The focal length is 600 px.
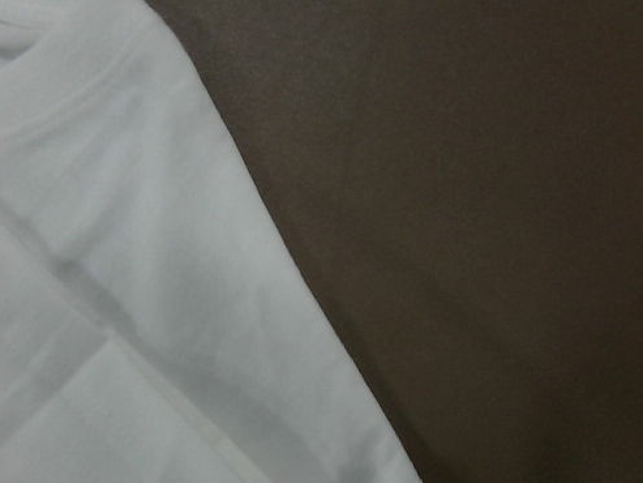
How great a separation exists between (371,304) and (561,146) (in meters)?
0.073

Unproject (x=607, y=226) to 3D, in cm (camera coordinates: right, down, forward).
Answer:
(8.2, -0.4, 17.1)

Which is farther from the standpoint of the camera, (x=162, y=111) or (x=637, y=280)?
(x=162, y=111)

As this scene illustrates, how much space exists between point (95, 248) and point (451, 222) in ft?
0.352

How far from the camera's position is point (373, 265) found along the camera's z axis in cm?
17.7

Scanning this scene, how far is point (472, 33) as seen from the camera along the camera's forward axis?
0.612 ft

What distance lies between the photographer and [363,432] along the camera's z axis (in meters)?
0.164

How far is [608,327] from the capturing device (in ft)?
0.545

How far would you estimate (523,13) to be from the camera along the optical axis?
0.186m

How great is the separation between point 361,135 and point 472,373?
0.078 m

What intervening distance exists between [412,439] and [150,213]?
102 millimetres

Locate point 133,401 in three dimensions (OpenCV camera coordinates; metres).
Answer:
(-0.054, 0.046, 0.173)

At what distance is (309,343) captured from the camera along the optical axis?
0.171m

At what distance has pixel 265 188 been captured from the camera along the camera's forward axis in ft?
0.606

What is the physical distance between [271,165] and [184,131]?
0.029 m

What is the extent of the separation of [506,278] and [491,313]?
0.44 inches

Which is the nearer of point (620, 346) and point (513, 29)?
point (620, 346)

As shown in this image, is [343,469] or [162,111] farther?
[162,111]

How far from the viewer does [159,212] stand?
0.184m

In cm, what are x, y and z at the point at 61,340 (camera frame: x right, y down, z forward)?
(-7.7, 2.9, 17.9)

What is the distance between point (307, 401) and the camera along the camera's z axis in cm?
16.8
